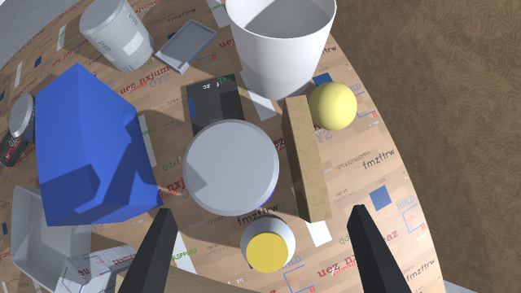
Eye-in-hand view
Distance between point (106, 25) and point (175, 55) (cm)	11.8 centimeters
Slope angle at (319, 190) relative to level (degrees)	0°
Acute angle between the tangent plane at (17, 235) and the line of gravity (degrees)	0°
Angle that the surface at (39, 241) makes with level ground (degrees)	0°
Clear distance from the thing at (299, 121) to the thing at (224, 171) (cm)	1.7 centimeters
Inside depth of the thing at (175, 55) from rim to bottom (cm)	0.8 centimeters
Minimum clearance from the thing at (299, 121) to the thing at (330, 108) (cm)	1.3 centimeters
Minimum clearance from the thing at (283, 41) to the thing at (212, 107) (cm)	1.3 centimeters
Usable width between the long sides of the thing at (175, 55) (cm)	5.3 centimeters
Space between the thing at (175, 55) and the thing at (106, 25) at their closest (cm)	1.1 centimeters
